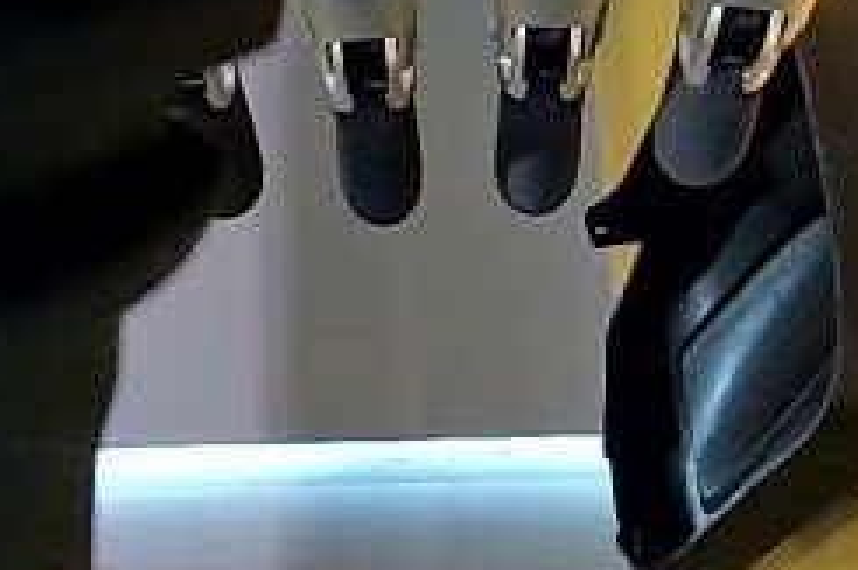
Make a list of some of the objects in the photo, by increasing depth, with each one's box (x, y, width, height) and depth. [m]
1. black plastic part: [651, 63, 109, 126], 0.159 m
2. black plastic part: [494, 77, 91, 140], 0.175 m
3. black plastic part: [333, 101, 91, 126], 0.177 m
4. black plastic part: [175, 77, 88, 143], 0.181 m

